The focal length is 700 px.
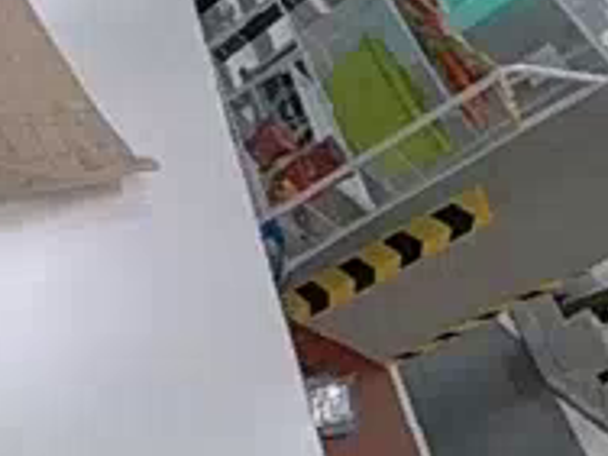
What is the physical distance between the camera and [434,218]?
2412 millimetres

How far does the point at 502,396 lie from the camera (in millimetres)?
4861

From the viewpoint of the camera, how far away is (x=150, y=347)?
0.42 m

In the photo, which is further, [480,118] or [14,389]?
[480,118]

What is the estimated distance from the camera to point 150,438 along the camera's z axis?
0.38 metres

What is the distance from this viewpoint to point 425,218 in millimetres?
2418

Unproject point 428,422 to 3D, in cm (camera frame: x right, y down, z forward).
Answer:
(55.9, 89.7, 342.0)

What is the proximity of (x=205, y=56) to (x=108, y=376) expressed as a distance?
47.7 cm

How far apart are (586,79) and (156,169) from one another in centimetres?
150.2

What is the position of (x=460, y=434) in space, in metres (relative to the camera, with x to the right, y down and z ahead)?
(0.760, 1.027, 3.696)

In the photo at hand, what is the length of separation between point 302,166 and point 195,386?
61.69 inches

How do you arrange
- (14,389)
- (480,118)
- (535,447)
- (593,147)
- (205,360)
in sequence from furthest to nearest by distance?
(535,447) > (593,147) > (480,118) > (205,360) > (14,389)

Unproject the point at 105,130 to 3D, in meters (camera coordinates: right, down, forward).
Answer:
(-0.140, -0.068, 0.476)

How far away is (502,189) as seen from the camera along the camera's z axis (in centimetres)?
232.8

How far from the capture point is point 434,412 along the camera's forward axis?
353.3 cm

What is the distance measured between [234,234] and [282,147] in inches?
55.52

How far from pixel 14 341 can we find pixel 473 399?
13.675ft

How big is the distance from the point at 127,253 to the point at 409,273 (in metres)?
2.18

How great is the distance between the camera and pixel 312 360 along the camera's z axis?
2.74 m

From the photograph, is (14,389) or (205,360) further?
(205,360)

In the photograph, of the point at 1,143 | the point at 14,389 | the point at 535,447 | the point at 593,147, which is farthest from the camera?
the point at 535,447

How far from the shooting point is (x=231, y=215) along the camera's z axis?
0.61 metres

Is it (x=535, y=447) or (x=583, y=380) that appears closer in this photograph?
(x=535, y=447)
